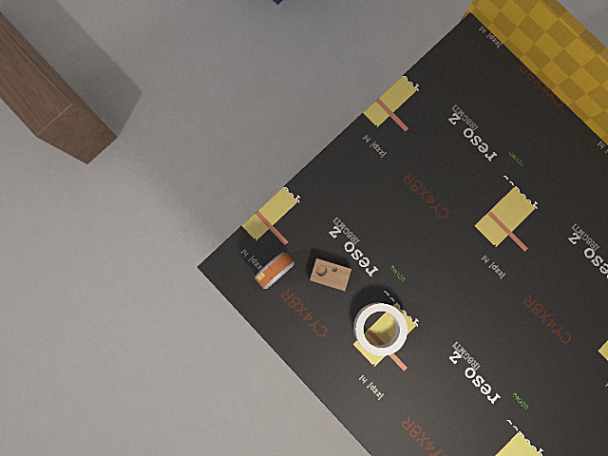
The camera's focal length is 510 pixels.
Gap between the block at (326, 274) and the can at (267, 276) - 43mm
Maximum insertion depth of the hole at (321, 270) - 8mm
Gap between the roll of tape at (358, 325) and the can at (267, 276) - 173mm
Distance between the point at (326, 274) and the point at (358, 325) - 127mm
